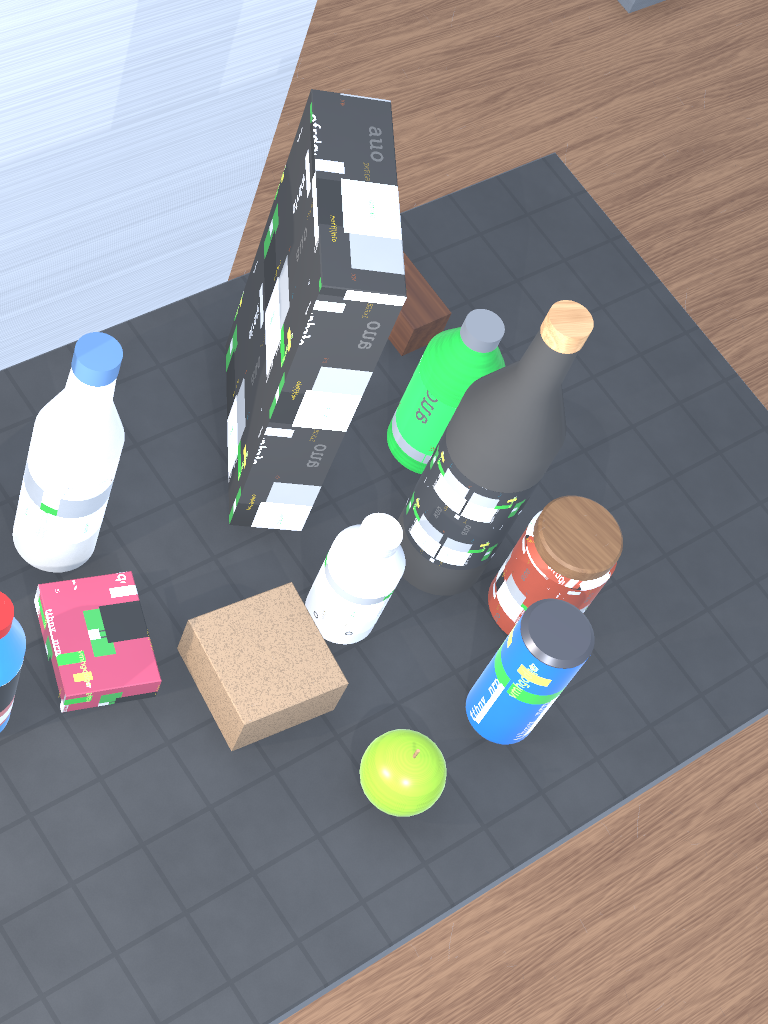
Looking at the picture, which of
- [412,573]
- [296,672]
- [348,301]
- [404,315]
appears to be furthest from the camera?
[404,315]

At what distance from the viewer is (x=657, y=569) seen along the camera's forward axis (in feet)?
4.949

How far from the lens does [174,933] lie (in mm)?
1253

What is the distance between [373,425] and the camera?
4.946 ft

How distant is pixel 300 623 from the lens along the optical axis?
1.345 m

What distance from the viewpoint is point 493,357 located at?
4.596 ft

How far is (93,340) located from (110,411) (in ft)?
0.198

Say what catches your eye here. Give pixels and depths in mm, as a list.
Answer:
- box [97, 641]: 1317 mm

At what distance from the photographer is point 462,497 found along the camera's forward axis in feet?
4.380

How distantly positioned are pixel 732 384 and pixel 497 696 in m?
0.433

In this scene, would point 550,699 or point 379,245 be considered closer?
point 379,245

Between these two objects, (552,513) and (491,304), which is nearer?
(552,513)

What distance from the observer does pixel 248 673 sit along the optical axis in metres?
1.314

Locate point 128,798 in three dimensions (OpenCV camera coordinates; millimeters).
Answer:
(-173, 194, 1293)

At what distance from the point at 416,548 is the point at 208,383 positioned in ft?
0.718

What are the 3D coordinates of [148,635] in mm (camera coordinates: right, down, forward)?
(-164, 86, 1330)

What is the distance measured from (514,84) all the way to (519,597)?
1872mm

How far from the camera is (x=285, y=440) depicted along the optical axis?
133.0 centimetres
